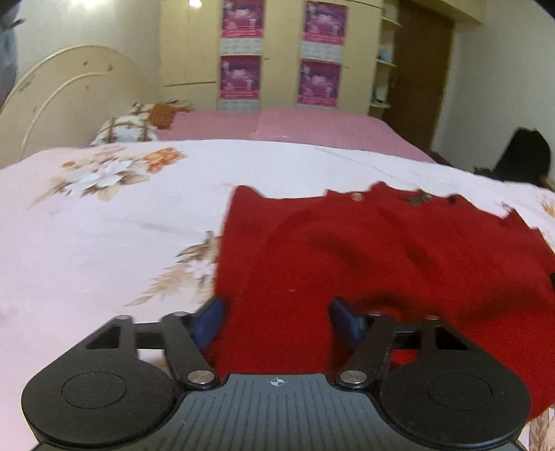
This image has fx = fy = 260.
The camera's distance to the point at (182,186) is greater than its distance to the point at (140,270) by 10.2 cm.
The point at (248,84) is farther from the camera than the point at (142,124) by 98.2 cm.
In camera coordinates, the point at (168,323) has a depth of 9.0 cm.
